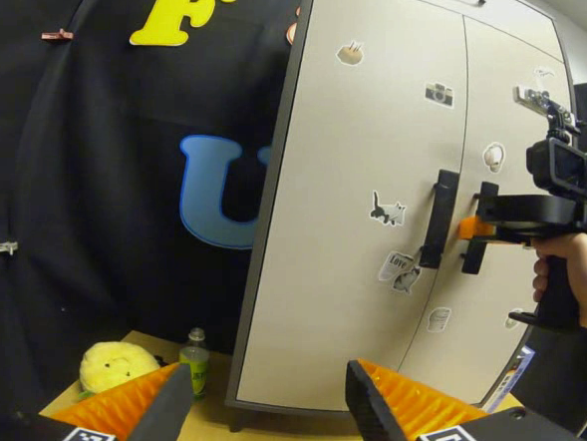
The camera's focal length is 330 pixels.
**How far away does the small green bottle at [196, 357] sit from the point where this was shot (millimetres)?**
Depth: 565 mm.

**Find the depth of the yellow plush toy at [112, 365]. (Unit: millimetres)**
I'd estimate 498 mm.

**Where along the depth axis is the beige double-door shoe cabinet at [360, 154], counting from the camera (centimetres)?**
The beige double-door shoe cabinet at [360, 154] sits about 41.4 cm away.

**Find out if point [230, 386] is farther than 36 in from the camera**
No.

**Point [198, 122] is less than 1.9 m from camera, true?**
Yes.

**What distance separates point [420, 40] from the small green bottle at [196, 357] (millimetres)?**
Somewhere around 760 mm.

